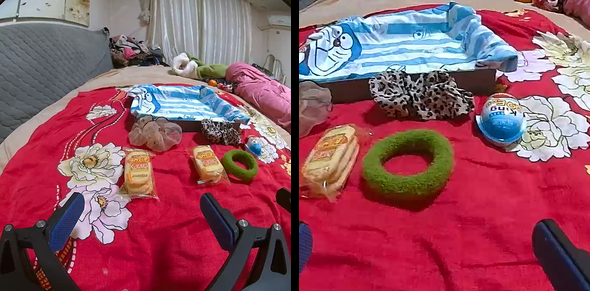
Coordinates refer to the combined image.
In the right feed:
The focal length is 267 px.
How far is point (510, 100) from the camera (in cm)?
25.8
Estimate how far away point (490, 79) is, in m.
0.33
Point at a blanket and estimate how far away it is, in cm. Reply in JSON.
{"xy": [470, 276], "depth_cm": 15.3}
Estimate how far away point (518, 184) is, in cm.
22.0
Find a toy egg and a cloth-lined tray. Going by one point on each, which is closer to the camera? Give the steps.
Toy egg: at (501, 115), depth ≈ 24.6 cm
Cloth-lined tray: at (412, 47), depth ≈ 46.4 cm
Compare the depths: 24.6 < 46.4
Closer: toy egg
